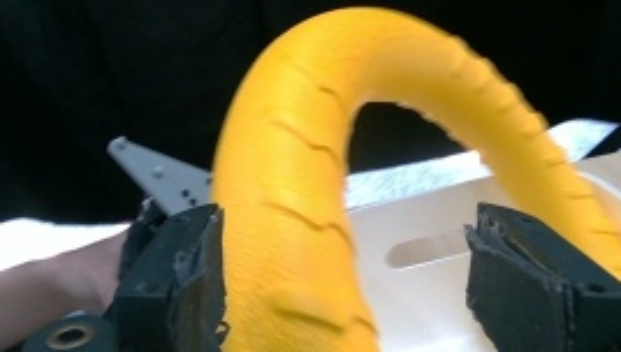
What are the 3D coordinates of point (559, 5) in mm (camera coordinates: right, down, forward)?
(601, -409, 1247)

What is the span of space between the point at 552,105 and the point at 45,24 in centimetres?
128.2

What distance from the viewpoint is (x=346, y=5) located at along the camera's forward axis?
47.80 inches

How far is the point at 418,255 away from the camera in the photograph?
360 mm

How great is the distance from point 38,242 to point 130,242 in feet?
4.223

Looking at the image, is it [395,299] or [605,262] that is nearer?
[605,262]

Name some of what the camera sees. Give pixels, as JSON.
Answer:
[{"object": "yellow padded tube", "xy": [313, 283]}]

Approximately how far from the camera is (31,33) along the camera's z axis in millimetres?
1111

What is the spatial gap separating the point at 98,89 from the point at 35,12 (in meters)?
0.199

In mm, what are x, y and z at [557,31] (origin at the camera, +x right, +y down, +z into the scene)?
(613, -358, 1282)

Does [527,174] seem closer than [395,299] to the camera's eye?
Yes

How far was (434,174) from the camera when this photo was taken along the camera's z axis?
145.9 centimetres

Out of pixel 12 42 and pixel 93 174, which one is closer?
pixel 12 42

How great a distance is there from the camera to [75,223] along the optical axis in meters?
1.434

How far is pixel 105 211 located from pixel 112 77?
1.360ft

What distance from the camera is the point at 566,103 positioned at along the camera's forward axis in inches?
55.14

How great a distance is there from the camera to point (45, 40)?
1.122m

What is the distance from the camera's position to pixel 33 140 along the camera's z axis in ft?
4.153
